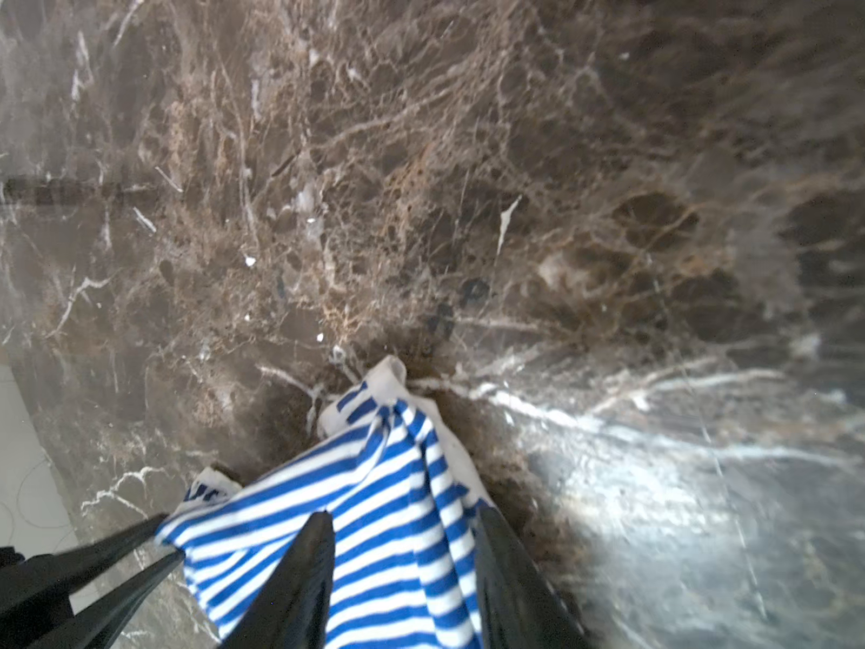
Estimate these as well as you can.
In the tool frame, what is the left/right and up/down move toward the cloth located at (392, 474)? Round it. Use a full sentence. To center the cloth located at (392, 474) on the tool axis, the gripper moves 1cm to the left and 3cm down.
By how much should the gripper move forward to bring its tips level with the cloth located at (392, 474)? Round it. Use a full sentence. Only counting the approach direction, the cloth is forward of the fingertip plane by 4cm.
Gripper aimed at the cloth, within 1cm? No
